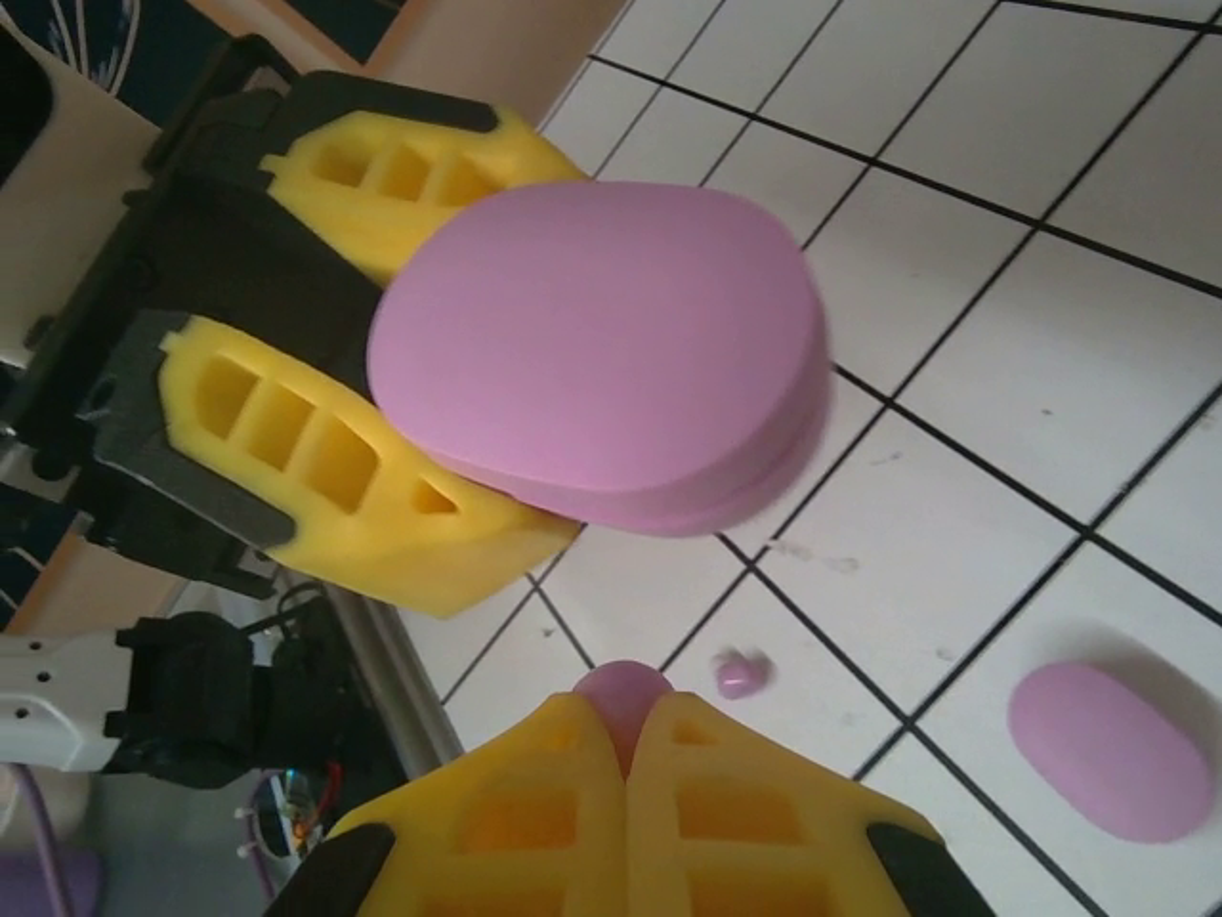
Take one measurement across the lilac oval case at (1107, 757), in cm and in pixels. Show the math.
Actual size: about 4.0 cm
Endpoints: (1069, 801), (1151, 708)
Apparent size = sqrt((1151 - 1069)^2 + (801 - 708)^2) = 124 px
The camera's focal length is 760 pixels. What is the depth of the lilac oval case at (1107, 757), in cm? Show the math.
Distance from the camera = focal length * actual size / apparent size = 760 * 4.0 / 124 = 24.5 cm
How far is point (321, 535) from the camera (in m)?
0.10
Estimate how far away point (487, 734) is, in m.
0.43
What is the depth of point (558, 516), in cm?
10.4
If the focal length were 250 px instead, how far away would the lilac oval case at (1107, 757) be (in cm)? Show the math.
Distance from the camera = focal length * actual size / apparent size = 250 * 4.0 / 124 = 8.1 cm
